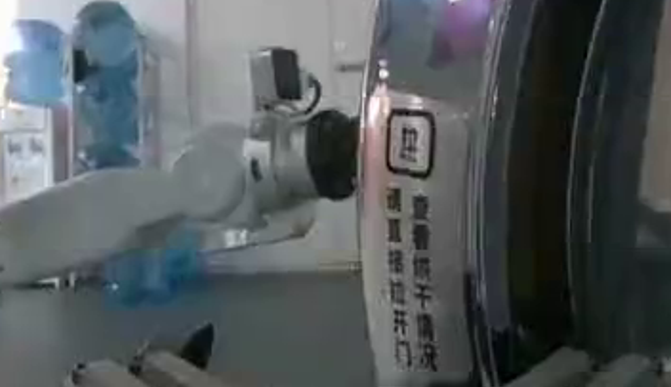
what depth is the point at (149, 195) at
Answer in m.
0.506 meters.
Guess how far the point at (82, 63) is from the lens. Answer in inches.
128.5 inches.
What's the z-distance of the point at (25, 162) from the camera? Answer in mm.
3190 millimeters.
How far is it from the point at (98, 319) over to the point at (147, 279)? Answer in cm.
40.4 centimeters.
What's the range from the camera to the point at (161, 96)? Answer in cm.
384.1 centimeters.
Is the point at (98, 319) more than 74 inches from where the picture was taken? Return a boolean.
True
